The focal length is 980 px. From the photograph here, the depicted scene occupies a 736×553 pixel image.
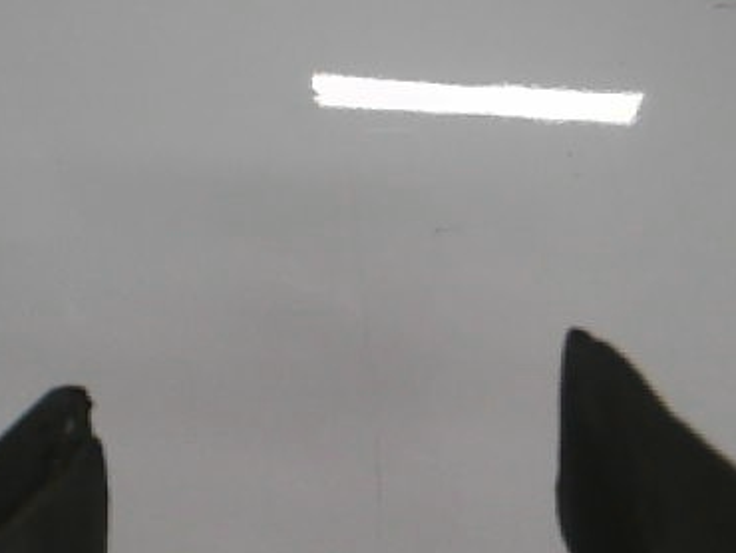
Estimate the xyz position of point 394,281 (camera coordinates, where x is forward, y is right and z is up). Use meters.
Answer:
(0.361, 0.010, -0.002)

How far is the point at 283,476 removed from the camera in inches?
14.48

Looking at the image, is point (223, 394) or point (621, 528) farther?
point (223, 394)

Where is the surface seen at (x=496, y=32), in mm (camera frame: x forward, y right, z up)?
(358, 47, 90)

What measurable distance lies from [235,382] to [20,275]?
0.09 m

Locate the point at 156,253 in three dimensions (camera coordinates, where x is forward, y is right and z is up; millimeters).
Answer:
(364, -79, 8)

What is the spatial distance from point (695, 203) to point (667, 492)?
0.950 feet

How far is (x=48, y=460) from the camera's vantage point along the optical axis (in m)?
0.10

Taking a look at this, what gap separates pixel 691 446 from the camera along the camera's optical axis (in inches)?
3.83

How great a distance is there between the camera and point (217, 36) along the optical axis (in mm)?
358

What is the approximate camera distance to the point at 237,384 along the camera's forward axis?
0.37m

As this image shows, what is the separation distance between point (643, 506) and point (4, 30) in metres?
0.33

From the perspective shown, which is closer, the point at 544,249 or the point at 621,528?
the point at 621,528

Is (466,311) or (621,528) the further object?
(466,311)

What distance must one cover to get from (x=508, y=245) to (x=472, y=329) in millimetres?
33

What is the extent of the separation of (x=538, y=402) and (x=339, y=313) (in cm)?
7.8

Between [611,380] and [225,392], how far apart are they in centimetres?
27.0

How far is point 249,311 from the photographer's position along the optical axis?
0.36m

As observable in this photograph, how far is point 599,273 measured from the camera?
1.183ft

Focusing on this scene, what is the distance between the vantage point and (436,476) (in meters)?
0.36

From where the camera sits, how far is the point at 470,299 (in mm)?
361
